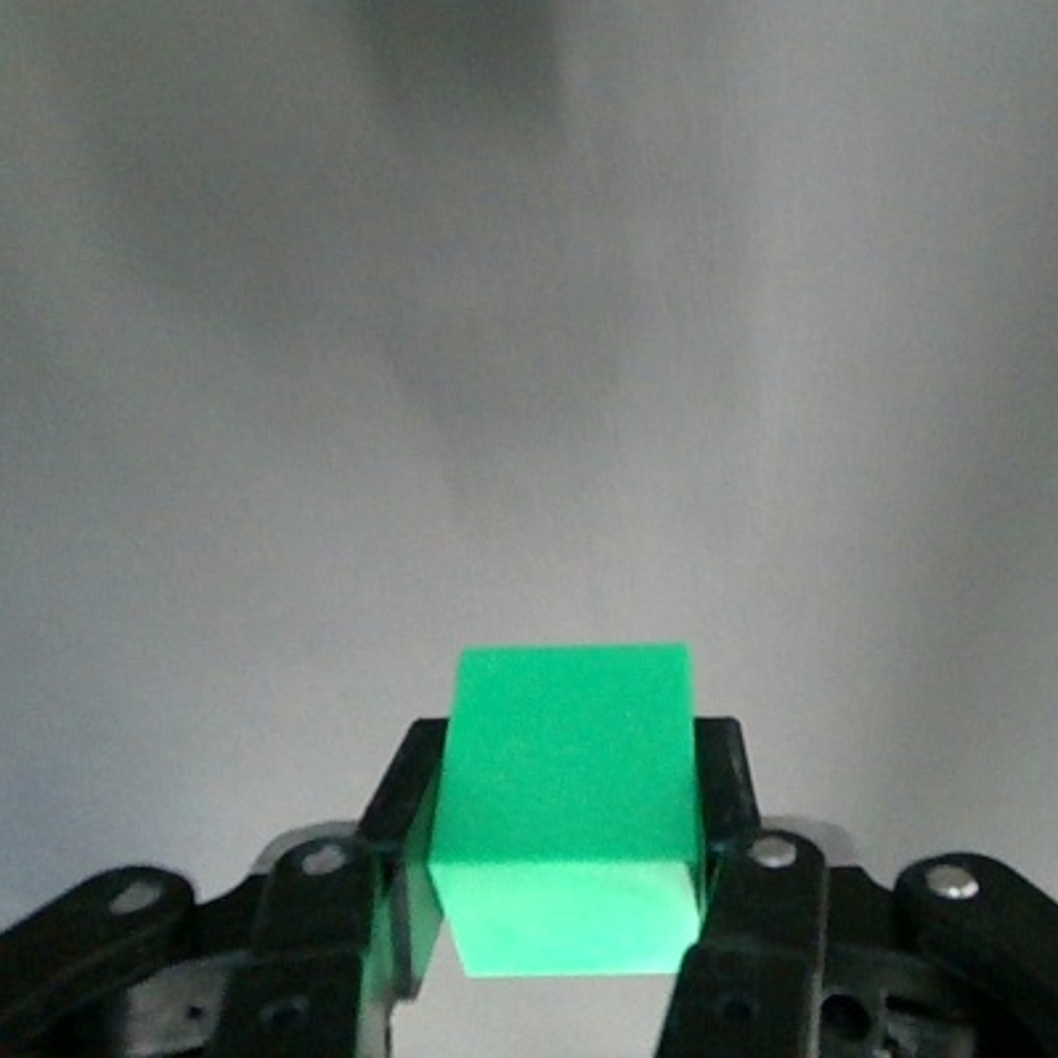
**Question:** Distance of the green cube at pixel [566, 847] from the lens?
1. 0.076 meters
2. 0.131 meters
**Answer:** 2.

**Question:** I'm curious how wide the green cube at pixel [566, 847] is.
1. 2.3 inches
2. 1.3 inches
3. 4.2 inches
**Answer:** 2.

